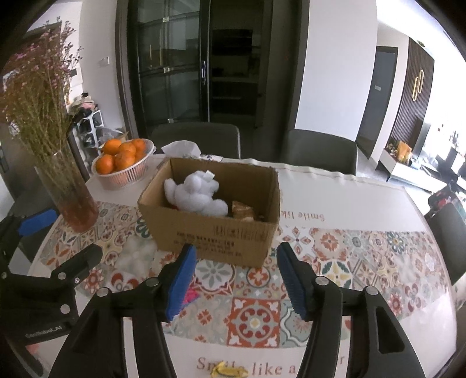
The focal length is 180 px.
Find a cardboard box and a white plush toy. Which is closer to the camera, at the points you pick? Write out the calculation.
Cardboard box: pixel (225, 239), depth ≈ 28.6 cm
White plush toy: pixel (191, 196), depth ≈ 33.2 cm
Comparison: 28.6 < 33.2
Closer: cardboard box
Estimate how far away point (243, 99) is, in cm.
143.6
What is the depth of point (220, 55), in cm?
113.8
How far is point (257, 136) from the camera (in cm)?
167.3
